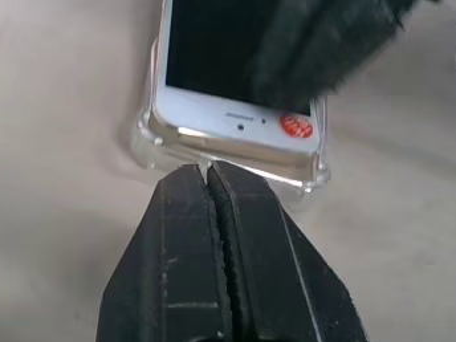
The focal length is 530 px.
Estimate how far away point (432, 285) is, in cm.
14.0
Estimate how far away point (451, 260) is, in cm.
14.8
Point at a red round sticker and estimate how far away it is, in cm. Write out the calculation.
Position in the image: (297, 126)
Edges: (280, 118), (312, 134)
Span in the image = √((312 − 280)² + (134 − 118)²) = 36 px
Real span ≈ 1.0 cm
Distance from the camera = focal length × real span ÷ span in the image = 530 × 1.0 ÷ 36 = 14.7 cm
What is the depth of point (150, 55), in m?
0.187
